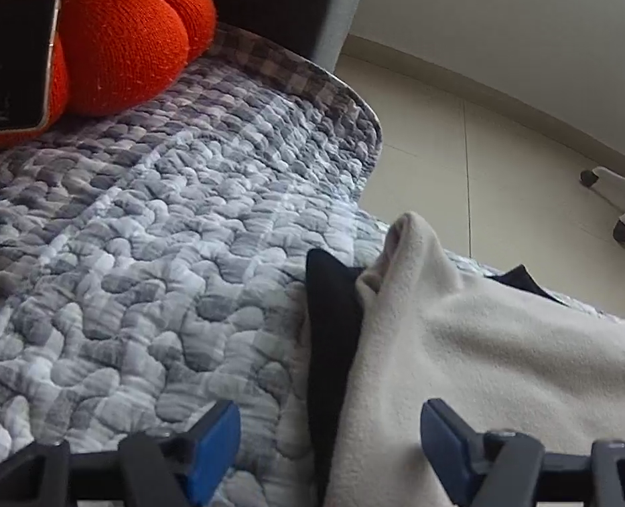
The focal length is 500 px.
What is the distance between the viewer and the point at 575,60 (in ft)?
5.618

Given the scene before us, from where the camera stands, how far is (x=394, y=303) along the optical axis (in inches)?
7.60

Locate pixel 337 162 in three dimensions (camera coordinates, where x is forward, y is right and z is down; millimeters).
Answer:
(497, 25, -92)

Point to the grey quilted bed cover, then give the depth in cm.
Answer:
(103, 277), 21.4 cm

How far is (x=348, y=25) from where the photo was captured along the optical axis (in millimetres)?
597

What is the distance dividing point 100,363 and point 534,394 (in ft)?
0.610

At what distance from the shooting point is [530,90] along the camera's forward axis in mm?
1840

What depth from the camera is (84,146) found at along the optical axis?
32.2cm

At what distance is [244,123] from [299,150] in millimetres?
69

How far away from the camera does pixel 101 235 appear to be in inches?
9.24

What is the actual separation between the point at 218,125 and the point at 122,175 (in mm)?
116

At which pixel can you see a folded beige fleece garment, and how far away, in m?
(538,378), 0.210 m

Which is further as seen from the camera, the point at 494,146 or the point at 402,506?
the point at 494,146

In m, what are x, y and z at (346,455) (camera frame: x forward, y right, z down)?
(0.139, 0.010, 0.060)

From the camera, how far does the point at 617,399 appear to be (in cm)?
21.2

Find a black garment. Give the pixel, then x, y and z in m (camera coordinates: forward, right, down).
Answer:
(331, 331), at (0.195, 0.007, 0.031)

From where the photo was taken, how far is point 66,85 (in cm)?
29.8

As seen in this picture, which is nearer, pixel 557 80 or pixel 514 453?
pixel 514 453

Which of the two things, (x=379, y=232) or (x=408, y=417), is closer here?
(x=408, y=417)

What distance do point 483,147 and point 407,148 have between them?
0.351m
